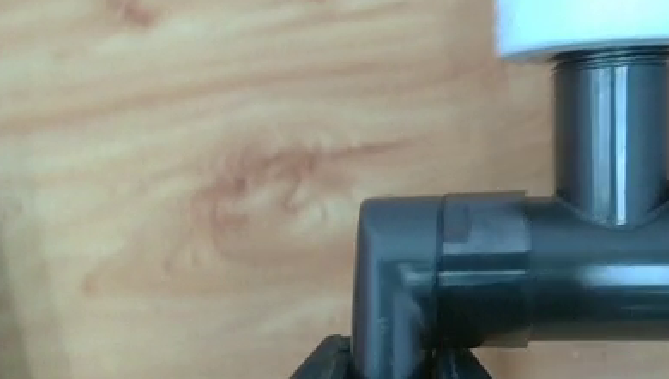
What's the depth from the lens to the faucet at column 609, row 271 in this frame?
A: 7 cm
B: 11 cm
B
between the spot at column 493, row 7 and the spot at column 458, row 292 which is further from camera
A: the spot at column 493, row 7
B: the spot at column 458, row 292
A
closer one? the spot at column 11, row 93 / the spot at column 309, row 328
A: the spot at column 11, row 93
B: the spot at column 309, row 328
B
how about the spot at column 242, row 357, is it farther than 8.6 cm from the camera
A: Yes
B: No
A
